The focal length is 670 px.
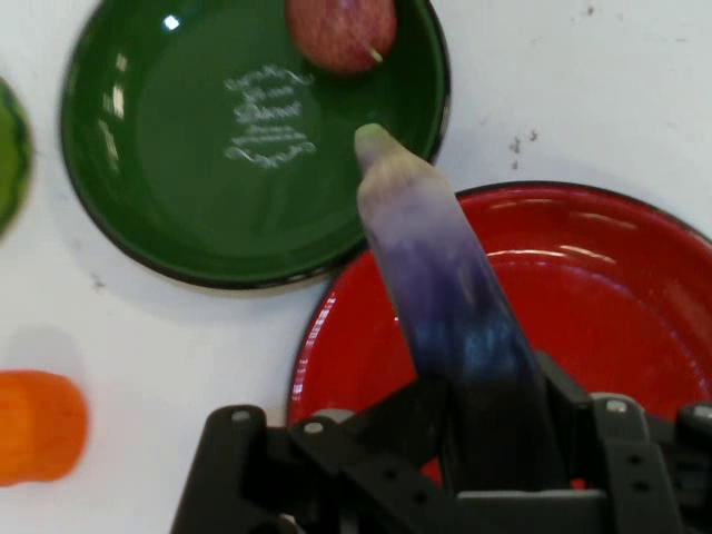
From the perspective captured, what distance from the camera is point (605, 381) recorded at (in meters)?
0.348

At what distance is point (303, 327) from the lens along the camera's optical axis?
378mm

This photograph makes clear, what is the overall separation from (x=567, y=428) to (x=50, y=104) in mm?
402

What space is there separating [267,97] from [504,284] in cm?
18.1

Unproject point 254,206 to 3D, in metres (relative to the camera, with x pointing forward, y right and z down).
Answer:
(0.394, -0.060, -0.035)

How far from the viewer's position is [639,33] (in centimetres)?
39.4

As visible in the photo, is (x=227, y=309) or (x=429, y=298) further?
(x=227, y=309)

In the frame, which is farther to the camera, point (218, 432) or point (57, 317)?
point (57, 317)

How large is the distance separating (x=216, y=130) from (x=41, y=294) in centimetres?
14.3

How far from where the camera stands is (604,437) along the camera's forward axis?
0.117 metres

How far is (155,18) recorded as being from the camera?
424 mm

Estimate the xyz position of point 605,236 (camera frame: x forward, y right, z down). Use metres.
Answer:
(0.345, 0.127, -0.015)

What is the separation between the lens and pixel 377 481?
0.347 ft

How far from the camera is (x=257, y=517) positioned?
103mm

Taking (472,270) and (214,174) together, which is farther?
(214,174)

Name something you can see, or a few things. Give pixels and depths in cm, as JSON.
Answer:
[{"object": "eggplant", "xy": [446, 302], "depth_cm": 17.2}, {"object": "green plate", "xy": [223, 201], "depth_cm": 39.8}, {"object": "red plate", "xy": [622, 302], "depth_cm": 35.2}, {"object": "fruit", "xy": [339, 31], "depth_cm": 36.4}]

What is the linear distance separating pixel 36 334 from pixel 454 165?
265mm

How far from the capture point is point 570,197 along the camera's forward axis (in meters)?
0.337
